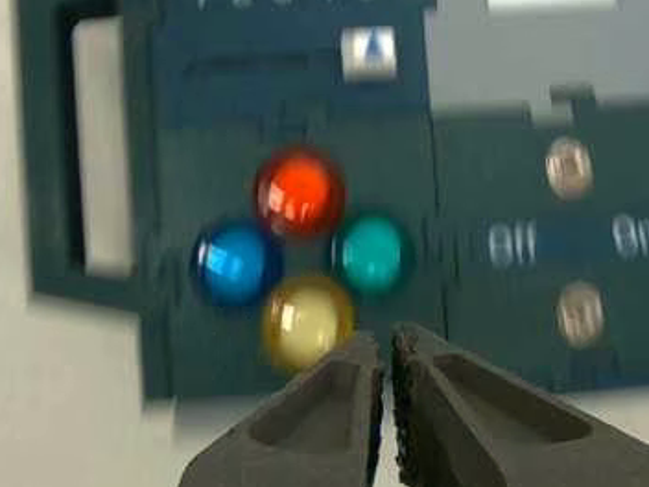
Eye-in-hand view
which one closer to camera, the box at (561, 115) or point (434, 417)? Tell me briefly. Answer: Between the box at (561, 115) and point (434, 417), the one closer to the camera is point (434, 417).
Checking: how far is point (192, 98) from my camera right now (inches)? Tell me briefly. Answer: The depth of point (192, 98) is 11.0 in.
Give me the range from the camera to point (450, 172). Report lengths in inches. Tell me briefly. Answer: Seen from the camera, point (450, 172) lies at a depth of 11.2 in.
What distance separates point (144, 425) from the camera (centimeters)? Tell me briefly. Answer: In this image, the depth of point (144, 425) is roughly 36.1 cm.
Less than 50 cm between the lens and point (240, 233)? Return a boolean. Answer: true
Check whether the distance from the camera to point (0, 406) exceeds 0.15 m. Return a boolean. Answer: true
